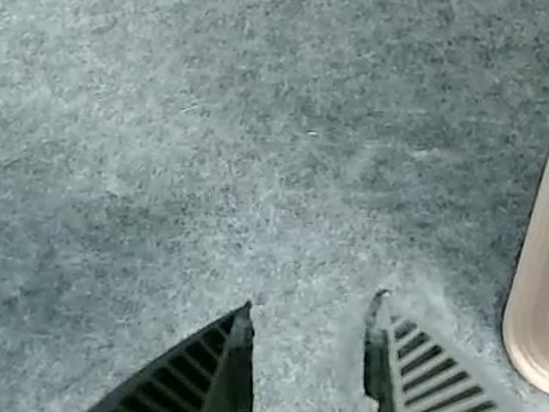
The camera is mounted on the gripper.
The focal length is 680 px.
If I'm looking through this camera, how far away is the surface at (x=53, y=53)? (in millimetres) 233 millimeters
What's the depth of the surface at (x=393, y=387) in this frame? (in millimetres) 103 millimeters
Need depth of the surface at (x=337, y=236) from the camera. (in millimetres) 211 millimeters
